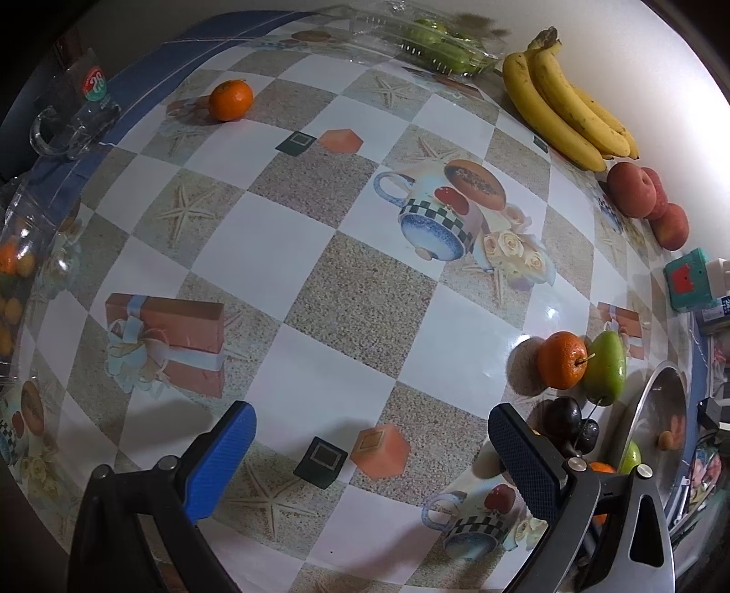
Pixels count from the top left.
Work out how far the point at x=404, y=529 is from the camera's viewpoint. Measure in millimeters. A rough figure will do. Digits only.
127
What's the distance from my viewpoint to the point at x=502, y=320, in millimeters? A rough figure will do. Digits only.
163
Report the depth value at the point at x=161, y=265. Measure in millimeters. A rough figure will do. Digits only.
134
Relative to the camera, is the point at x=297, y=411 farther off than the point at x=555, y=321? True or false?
False
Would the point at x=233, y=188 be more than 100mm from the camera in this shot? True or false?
True
